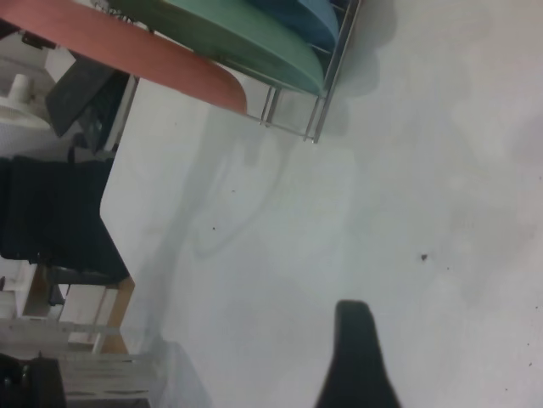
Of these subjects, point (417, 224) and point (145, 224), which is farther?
point (145, 224)

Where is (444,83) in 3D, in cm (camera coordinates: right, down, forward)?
(11.8, -8.3, 34.6)

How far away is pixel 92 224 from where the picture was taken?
1736 millimetres

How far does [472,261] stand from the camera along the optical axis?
30.5cm

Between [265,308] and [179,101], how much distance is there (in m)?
0.366

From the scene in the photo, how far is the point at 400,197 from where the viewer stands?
35.9 centimetres

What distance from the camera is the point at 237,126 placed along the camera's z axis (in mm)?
569

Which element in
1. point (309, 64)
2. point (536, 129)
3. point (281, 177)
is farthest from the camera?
point (281, 177)

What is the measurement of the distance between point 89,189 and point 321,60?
1473 mm

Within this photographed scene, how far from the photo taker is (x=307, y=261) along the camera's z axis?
0.429 m

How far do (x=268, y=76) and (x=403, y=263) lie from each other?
7.41 inches

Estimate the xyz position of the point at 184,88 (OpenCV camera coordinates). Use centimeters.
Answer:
(-5.8, -8.4, 36.6)

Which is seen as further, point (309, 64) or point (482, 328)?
point (309, 64)

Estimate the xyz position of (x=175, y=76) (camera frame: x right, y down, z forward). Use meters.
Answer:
(-0.063, -0.090, 0.355)

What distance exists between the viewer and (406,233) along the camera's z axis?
348 mm

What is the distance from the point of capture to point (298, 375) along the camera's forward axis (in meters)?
0.410

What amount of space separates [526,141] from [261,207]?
26.0 centimetres

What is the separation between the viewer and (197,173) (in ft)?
2.062

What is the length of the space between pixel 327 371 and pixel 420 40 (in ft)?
0.821

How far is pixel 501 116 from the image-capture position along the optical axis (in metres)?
0.308

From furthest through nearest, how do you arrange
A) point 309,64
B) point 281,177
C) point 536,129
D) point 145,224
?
point 145,224 > point 281,177 > point 309,64 > point 536,129

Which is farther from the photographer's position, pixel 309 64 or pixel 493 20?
pixel 309 64

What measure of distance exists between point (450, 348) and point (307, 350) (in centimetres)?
13.1
